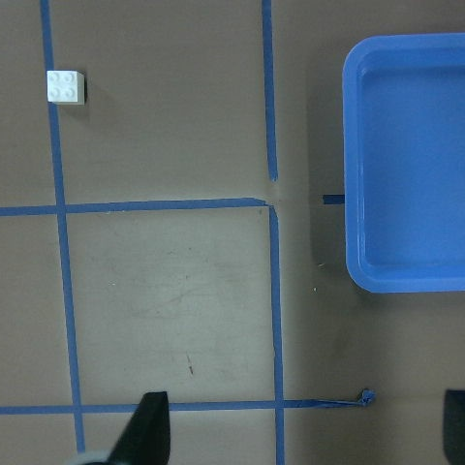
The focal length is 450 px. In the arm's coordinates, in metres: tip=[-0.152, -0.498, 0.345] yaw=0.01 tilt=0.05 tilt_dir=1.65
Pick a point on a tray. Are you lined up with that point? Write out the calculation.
Tray: pixel (463, 121)
Going straight down, the gripper lands at: (288, 263)
Gap right in the image ≈ 0.193 m
Gap up in the image ≈ 0.154 m
Image right, in the arm's axes = (cos(yaw), sin(yaw)) = (cos(0.01), sin(0.01)) = (1.000, 0.010)
Image up, in the arm's axes = (-sin(yaw), cos(yaw)) = (-0.010, 1.000)
Move = gap right * image right + gap up * image up = 0.193 * (1.000, 0.010) + 0.154 * (-0.010, 1.000) = (0.191, 0.156) m
Goal = tip + move = (-0.152, -0.498) + (0.191, 0.156) = (0.039, -0.342) m
Distance to move = sqrt(0.191^2 + 0.156^2) = 0.247 m
Lined up (within 0.02 m)? 0.247 >= 0.02, so no
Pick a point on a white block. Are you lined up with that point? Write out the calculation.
White block: pixel (65, 84)
Going straight down, the gripper lands at: (288, 263)
Gap right in the image ≈ -0.233 m
Gap up in the image ≈ 0.197 m
Image right, in the arm's axes = (cos(yaw), sin(yaw)) = (cos(0.01), sin(0.01)) = (1.000, 0.010)
Image up, in the arm's axes = (-sin(yaw), cos(yaw)) = (-0.010, 1.000)
Move = gap right * image right + gap up * image up = -0.233 * (1.000, 0.010) + 0.197 * (-0.010, 1.000) = (-0.235, 0.195) m
Goal = tip + move = (-0.152, -0.498) + (-0.235, 0.195) = (-0.387, -0.303) m
Distance to move = sqrt((-0.235)^2 + 0.195^2) = 0.305 m
Lined up (within 0.02 m)? 0.305 >= 0.02, so no
